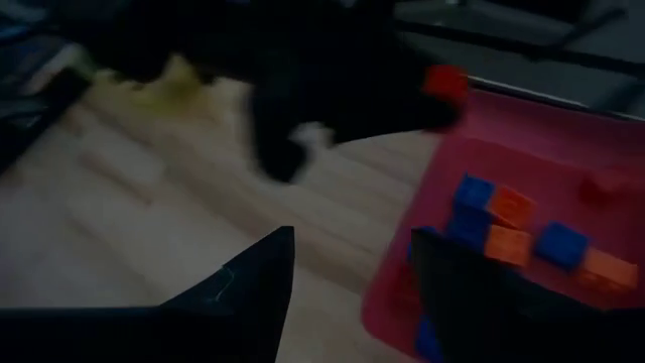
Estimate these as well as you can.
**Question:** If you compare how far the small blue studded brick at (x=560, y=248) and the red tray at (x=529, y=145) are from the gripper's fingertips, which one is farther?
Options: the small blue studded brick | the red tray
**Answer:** the red tray

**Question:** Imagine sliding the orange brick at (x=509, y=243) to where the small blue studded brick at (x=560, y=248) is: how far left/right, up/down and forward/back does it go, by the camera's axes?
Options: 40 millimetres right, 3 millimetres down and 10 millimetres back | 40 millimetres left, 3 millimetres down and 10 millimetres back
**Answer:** 40 millimetres right, 3 millimetres down and 10 millimetres back

